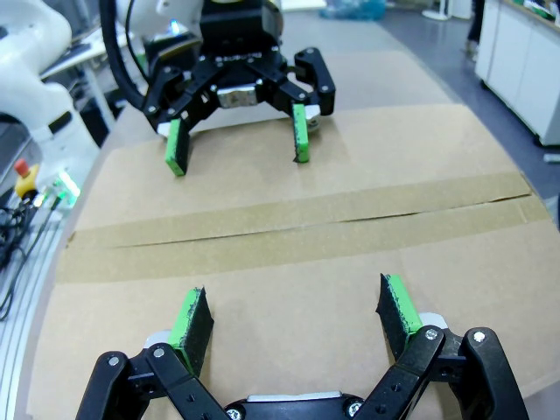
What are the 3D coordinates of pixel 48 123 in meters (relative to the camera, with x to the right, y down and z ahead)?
(-0.435, -0.184, 0.486)

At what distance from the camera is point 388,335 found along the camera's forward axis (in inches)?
4.93

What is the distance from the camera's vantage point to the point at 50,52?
458mm

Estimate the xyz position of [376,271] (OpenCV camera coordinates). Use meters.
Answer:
(0.051, 0.026, 0.154)

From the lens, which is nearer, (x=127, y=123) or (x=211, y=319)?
(x=211, y=319)

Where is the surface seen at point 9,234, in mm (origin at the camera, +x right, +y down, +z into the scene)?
(-638, 36, 576)

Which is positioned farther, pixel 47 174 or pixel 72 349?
pixel 47 174

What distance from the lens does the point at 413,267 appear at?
0.15 m

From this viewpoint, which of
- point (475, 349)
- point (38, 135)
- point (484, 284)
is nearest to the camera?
point (475, 349)

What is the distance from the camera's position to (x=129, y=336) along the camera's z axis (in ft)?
0.49

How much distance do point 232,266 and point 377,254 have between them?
0.08m

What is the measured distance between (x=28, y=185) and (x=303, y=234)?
80.1cm

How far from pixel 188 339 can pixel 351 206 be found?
12.2 cm

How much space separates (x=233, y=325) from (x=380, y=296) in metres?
0.07

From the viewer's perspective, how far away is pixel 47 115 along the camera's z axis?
0.48 m

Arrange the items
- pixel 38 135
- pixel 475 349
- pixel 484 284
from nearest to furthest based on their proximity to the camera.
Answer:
pixel 475 349, pixel 484 284, pixel 38 135

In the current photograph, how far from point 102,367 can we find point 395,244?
0.15 m

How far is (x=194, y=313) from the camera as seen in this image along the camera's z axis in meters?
0.12

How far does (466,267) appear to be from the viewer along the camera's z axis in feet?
0.47

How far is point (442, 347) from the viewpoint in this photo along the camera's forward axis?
8.6 centimetres

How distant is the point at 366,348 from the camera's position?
0.13 m

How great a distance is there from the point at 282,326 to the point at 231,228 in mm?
72

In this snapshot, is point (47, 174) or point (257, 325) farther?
point (47, 174)
